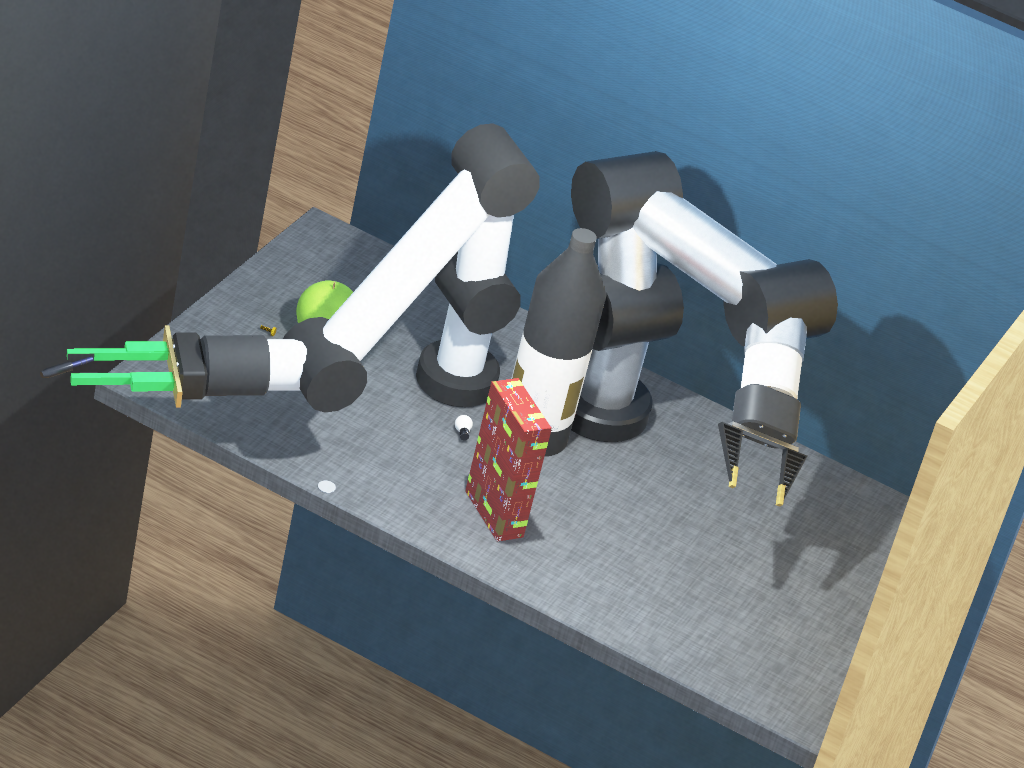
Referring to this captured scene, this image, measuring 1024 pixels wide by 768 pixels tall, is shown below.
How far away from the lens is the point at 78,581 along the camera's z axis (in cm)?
458.4

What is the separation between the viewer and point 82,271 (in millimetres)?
4123

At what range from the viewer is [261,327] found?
3.97 metres

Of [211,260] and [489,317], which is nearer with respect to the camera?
[489,317]

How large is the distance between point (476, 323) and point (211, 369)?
14.46 inches

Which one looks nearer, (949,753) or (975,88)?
(975,88)

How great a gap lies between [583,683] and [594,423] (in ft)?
2.62

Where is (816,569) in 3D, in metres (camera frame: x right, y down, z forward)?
(0.374, 0.228, 3.813)

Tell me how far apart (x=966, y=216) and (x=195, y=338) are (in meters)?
0.98

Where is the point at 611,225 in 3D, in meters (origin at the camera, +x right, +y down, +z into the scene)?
(0.121, -0.193, 3.784)

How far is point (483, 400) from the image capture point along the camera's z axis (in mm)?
3934

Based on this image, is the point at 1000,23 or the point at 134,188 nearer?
the point at 1000,23

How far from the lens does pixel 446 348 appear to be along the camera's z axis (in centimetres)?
390.9

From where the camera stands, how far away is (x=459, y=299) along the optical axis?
383.8 centimetres

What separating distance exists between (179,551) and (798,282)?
4.893 ft

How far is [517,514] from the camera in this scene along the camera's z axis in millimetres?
3720

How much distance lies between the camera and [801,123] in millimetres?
3958
